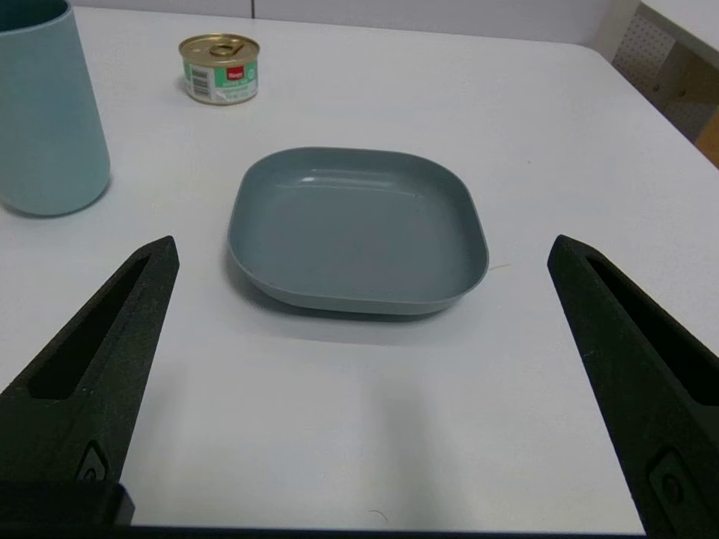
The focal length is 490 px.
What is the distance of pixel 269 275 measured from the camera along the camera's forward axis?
260 millimetres

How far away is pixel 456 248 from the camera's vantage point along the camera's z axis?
0.29 m

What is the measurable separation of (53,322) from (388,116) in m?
0.30

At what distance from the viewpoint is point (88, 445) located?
0.07 metres

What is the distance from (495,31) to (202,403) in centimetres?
56.3

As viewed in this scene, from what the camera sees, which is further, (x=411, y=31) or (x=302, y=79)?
(x=411, y=31)

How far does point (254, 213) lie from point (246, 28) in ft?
1.18

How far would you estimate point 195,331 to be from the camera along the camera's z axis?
0.23 meters

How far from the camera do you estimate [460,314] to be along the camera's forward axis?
0.853ft

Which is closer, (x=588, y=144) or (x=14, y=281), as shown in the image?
(x=14, y=281)

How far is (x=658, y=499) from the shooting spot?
7.9 centimetres

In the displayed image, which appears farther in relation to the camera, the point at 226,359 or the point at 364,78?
the point at 364,78

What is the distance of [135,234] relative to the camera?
0.28 meters

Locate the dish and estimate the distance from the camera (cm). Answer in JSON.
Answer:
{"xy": [360, 233], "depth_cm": 29.5}

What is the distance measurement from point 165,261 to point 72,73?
0.19 metres

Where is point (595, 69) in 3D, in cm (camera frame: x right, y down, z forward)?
(25.5, -21.8, 54.8)

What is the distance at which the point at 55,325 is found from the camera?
0.730 ft

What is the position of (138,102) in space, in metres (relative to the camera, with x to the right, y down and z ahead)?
(-0.184, -0.140, 0.391)
